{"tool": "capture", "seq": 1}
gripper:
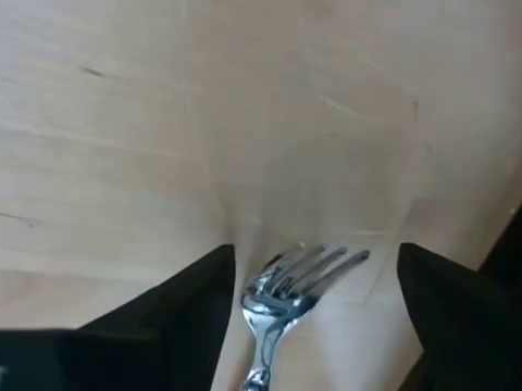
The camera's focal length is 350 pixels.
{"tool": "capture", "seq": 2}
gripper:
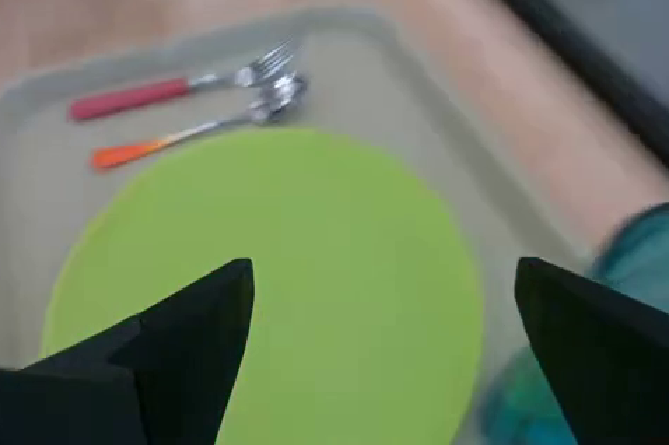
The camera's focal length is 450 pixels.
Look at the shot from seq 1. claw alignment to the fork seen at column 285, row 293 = 0.009 m left, then 0.015 m down
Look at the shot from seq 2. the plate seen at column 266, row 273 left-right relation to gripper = left
